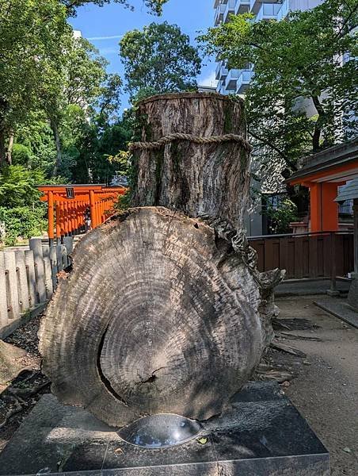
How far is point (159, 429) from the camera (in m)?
1.702
